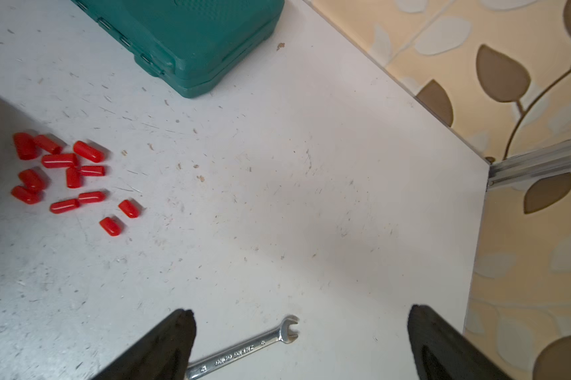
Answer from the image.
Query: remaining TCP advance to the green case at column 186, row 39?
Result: 8.5 inches.
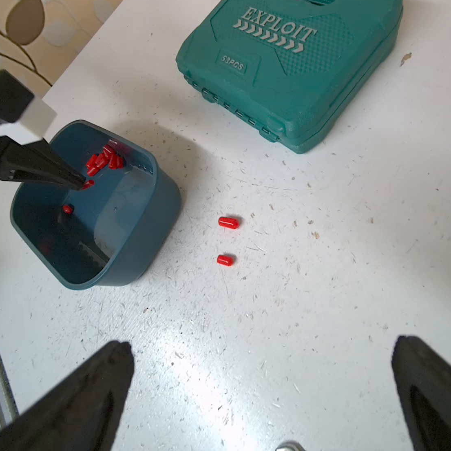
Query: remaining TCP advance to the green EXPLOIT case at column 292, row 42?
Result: 11.6 inches.
